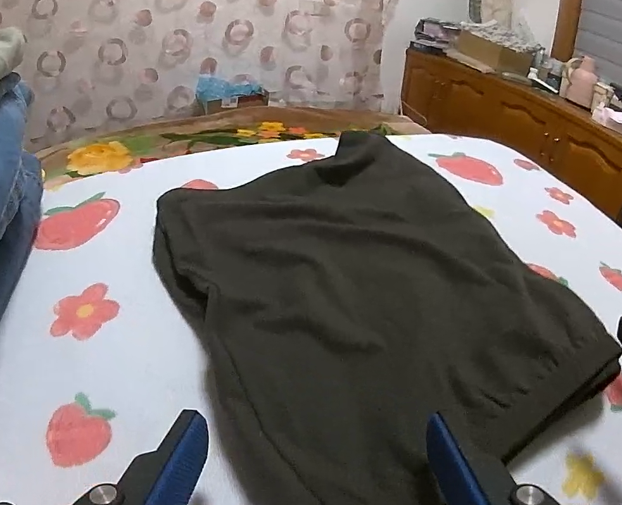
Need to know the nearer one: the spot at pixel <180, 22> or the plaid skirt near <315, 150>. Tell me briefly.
I'd need a view that shows the plaid skirt, and this one doesn't.
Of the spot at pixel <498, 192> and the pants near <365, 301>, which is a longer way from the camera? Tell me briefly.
Looks like the spot at pixel <498, 192>.
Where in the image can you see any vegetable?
The camera can't see the vegetable from here.
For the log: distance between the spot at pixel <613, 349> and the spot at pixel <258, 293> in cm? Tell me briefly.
About 17.7 cm, straight-line.
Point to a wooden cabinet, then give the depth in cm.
<567, 149>, 118.2 cm
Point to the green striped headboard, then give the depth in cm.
I'd need a view that shows the green striped headboard, and this one doesn't.
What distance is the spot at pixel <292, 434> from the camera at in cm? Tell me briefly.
12.8 cm, roughly.
